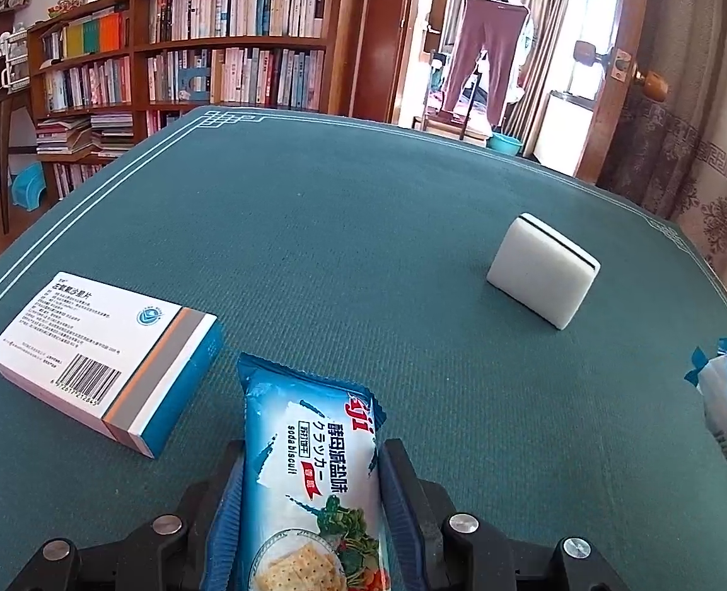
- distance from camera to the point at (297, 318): 8 inches
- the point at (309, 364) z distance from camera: 7 inches
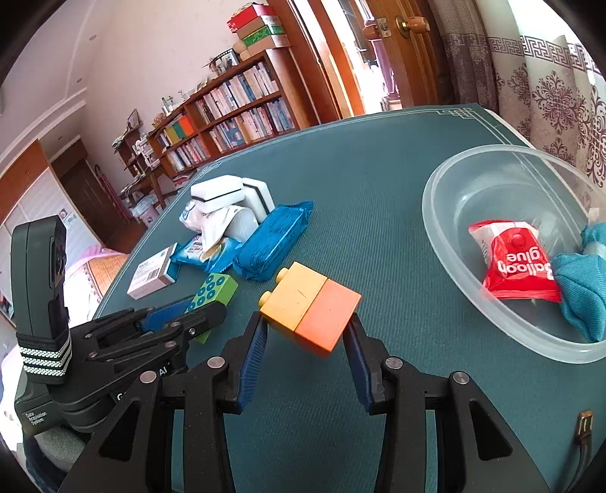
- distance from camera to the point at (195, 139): 63 inches
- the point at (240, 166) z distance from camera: 19 inches
